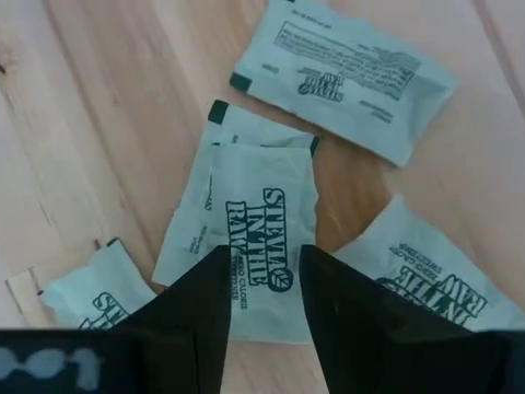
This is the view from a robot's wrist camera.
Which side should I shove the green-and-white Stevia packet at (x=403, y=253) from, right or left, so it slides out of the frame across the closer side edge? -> left
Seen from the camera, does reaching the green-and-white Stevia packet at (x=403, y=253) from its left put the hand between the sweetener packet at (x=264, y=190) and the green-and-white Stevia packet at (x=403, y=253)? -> yes
